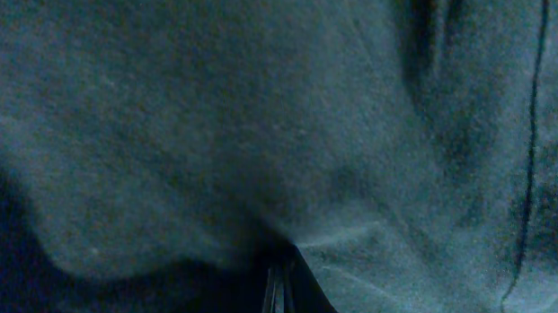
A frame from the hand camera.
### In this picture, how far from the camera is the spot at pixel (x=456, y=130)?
The depth is 10.2 cm.

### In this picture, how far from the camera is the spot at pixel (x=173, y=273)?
The depth is 8.8 cm.

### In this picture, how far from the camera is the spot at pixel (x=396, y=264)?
The depth is 11.1 cm.

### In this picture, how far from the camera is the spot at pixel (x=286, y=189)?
The depth is 9.0 cm.

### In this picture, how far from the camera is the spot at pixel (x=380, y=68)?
The depth is 8.9 cm.

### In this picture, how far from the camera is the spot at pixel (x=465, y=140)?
The depth is 10.3 cm.

